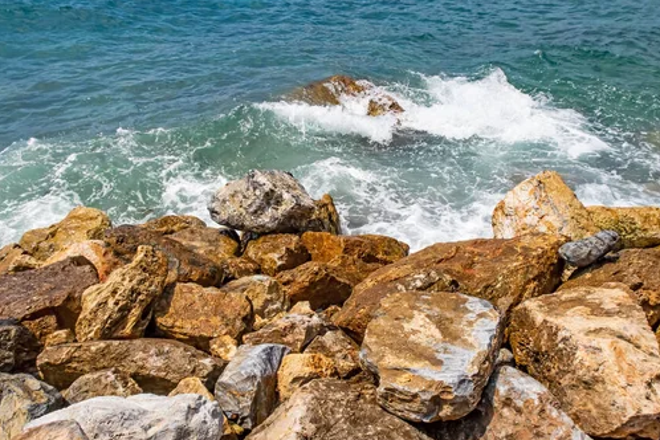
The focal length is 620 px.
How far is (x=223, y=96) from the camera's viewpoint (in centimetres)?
1863

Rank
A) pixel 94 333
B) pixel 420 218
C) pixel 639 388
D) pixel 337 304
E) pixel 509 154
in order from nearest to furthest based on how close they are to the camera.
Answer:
pixel 639 388 → pixel 94 333 → pixel 337 304 → pixel 420 218 → pixel 509 154

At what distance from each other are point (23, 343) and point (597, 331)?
5.28 m

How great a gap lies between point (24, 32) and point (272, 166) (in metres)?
14.9

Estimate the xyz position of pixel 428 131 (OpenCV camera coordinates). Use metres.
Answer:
(2.72, -2.42, 16.90)

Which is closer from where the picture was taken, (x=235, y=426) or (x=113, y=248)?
(x=235, y=426)

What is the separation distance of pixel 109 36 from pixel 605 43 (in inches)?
726

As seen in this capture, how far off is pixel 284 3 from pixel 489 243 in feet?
78.5

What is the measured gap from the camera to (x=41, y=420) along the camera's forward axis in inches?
160

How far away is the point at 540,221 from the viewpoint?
28.4ft

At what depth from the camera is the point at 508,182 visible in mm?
13911

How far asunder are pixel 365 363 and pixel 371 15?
24.1m

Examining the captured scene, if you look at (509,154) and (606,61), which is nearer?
(509,154)

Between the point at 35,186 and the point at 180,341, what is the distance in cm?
939

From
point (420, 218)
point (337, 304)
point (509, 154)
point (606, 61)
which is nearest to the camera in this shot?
point (337, 304)

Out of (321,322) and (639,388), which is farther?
(321,322)

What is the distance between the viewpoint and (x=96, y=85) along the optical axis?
1936 centimetres

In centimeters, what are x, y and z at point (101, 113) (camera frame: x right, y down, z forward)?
(-640, -298, 1756)

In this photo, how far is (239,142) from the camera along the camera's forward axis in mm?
16055

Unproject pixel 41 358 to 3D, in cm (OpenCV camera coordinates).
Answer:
(-259, 125, 561)

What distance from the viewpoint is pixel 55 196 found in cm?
1374

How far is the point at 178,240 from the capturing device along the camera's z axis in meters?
9.76

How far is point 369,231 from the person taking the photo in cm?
1213
